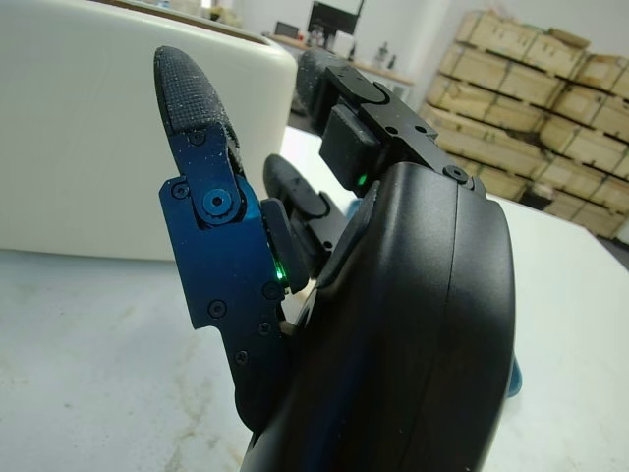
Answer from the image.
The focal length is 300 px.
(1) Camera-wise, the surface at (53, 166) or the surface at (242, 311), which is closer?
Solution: The surface at (242, 311)
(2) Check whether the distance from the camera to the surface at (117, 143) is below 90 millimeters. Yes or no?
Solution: No
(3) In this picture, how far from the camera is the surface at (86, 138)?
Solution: Around 171 millimeters
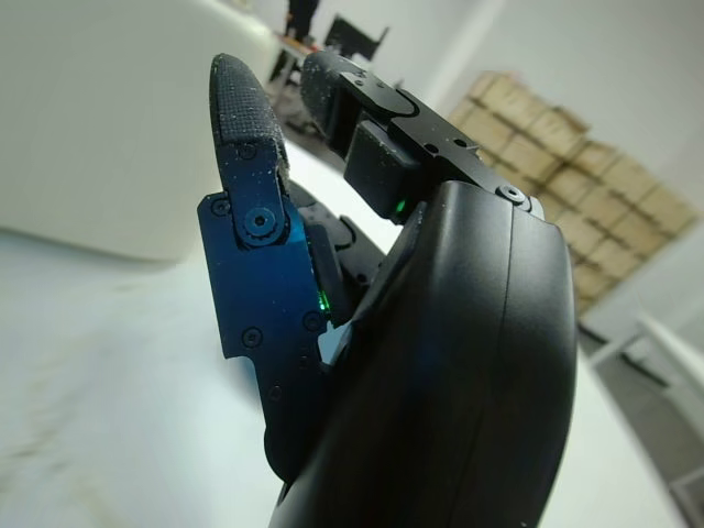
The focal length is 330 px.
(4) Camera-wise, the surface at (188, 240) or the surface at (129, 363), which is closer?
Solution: The surface at (129, 363)
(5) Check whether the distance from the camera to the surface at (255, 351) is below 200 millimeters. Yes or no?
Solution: Yes
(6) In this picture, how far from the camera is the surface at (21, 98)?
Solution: Around 155 millimeters
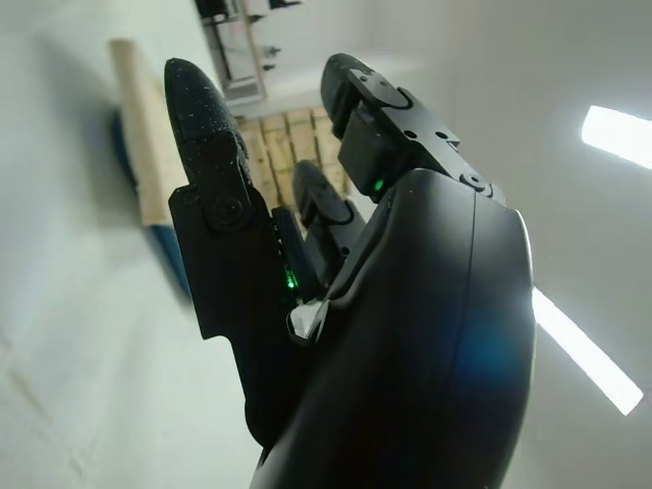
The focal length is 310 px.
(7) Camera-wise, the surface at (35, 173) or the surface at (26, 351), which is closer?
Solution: The surface at (26, 351)
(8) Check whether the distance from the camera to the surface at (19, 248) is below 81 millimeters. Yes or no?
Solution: No
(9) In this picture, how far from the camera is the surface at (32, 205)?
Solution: Around 140 millimeters
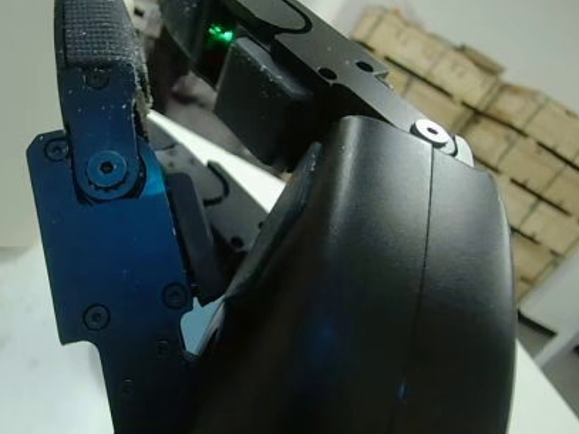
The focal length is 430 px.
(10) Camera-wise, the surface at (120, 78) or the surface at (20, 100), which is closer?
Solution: The surface at (120, 78)
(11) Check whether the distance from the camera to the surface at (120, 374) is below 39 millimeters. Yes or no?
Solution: No
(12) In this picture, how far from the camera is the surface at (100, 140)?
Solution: Around 70 millimeters
